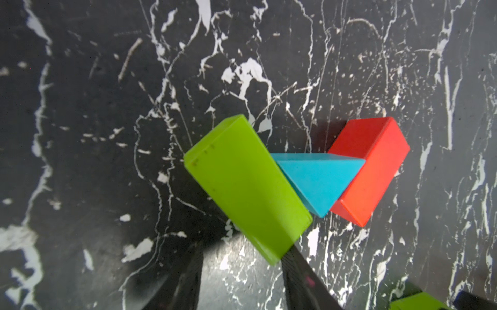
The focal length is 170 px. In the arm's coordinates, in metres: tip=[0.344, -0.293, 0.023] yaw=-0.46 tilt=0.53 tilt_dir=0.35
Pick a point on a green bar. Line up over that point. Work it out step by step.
Green bar: pixel (246, 188)
Where the gripper would land: (237, 241)
Gap right in the picture ~ -0.007 m (measured in the arm's xy plane; from this camera angle, the point appears right of the landing spot)
Gap up in the picture ~ 0.040 m
Picture right, in the arm's axes = (cos(yaw), sin(yaw)) = (cos(-0.46), sin(-0.46)) = (0.896, -0.444)
Picture up, in the arm's axes = (-sin(yaw), cos(yaw)) = (0.444, 0.896)
Move = gap right * picture right + gap up * picture up = -0.007 * (0.896, -0.444) + 0.040 * (0.444, 0.896) = (0.011, 0.039) m
Target = tip + move = (0.344, -0.293) + (0.011, 0.039) = (0.355, -0.254) m
Distance to move = sqrt(0.011**2 + 0.039**2) = 0.041 m
Lined up to begin with (within 0.02 m)? 0.041 >= 0.02, so no
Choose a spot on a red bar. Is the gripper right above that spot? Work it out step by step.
Red bar: pixel (371, 171)
Where the gripper would land: (237, 241)
Gap right in the picture ~ 0.066 m
Gap up in the picture ~ 0.040 m
Picture right, in the arm's axes = (cos(yaw), sin(yaw)) = (cos(-0.46), sin(-0.46)) = (0.896, -0.444)
Picture up, in the arm's axes = (-sin(yaw), cos(yaw)) = (0.444, 0.896)
Move = gap right * picture right + gap up * picture up = 0.066 * (0.896, -0.444) + 0.040 * (0.444, 0.896) = (0.077, 0.007) m
Target = tip + move = (0.344, -0.293) + (0.077, 0.007) = (0.421, -0.286) m
Distance to move = sqrt(0.077**2 + 0.007**2) = 0.077 m
Lined up (within 0.02 m)? 0.077 >= 0.02, so no
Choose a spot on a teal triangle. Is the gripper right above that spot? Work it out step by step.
Teal triangle: pixel (320, 182)
Where the gripper would land: (237, 241)
Gap right in the picture ~ 0.030 m
Gap up in the picture ~ 0.038 m
Picture right, in the arm's axes = (cos(yaw), sin(yaw)) = (cos(-0.46), sin(-0.46)) = (0.896, -0.444)
Picture up, in the arm's axes = (-sin(yaw), cos(yaw)) = (0.444, 0.896)
Move = gap right * picture right + gap up * picture up = 0.030 * (0.896, -0.444) + 0.038 * (0.444, 0.896) = (0.044, 0.021) m
Target = tip + move = (0.344, -0.293) + (0.044, 0.021) = (0.388, -0.272) m
Distance to move = sqrt(0.044**2 + 0.021**2) = 0.049 m
Lined up (within 0.02 m)? 0.049 >= 0.02, so no
